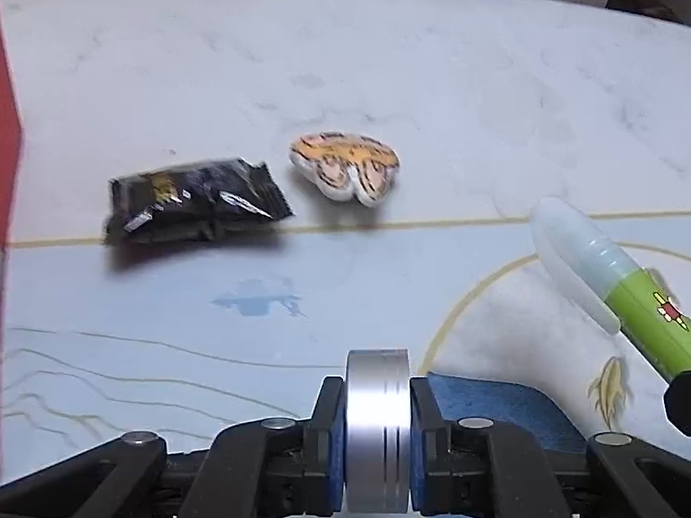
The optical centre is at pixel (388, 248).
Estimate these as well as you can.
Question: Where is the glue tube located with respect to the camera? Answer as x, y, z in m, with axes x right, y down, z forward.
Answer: (0.078, 0.015, 0.188)

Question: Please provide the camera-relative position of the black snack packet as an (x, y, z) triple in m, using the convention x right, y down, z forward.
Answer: (-0.075, -0.015, 0.260)

